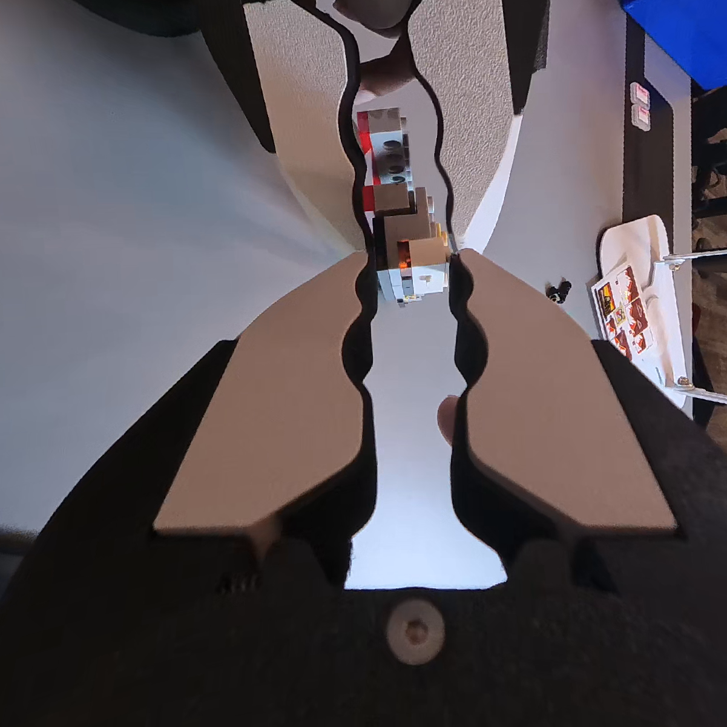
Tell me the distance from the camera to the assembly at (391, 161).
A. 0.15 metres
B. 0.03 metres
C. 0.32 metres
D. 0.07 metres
A. 0.15 metres
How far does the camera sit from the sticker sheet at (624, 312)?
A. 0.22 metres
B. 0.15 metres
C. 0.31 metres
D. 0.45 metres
D. 0.45 metres
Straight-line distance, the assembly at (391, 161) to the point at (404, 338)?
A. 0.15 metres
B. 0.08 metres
A. 0.15 metres
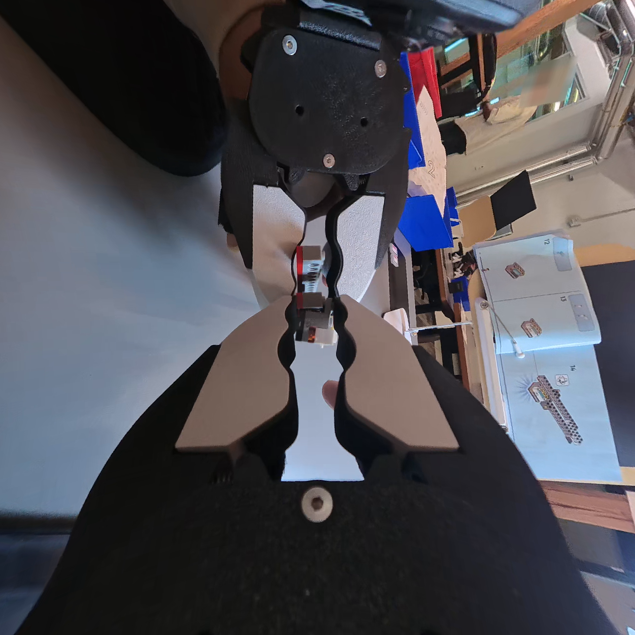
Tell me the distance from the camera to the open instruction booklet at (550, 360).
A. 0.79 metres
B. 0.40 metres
B. 0.40 metres
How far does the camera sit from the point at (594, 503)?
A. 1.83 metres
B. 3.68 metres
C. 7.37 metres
A. 1.83 metres
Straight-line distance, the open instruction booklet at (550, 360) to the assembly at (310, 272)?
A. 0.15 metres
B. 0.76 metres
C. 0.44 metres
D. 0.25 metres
C. 0.44 metres
